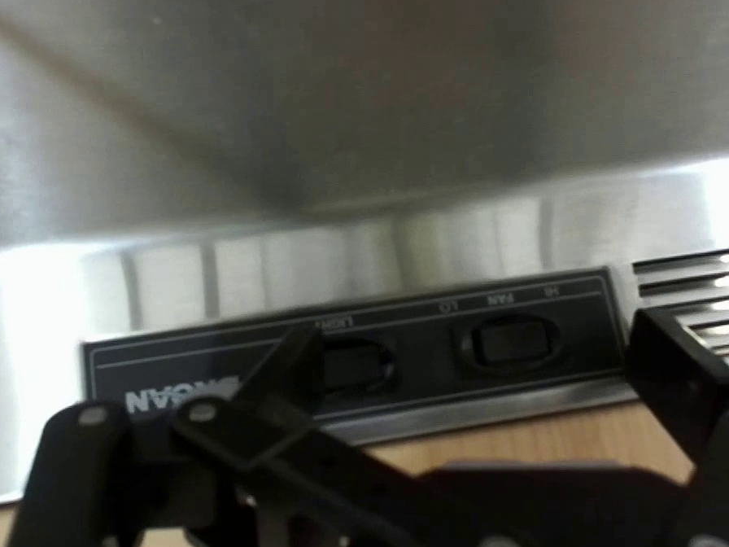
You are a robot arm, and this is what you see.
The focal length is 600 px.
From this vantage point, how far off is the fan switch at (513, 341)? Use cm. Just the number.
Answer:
16.2
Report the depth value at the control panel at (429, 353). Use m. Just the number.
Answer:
0.163
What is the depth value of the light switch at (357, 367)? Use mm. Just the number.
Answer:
161
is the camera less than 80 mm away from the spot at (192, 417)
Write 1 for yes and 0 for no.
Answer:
0
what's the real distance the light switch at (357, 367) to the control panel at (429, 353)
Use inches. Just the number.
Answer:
0.8
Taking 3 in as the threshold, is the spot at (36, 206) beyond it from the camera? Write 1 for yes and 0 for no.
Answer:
1
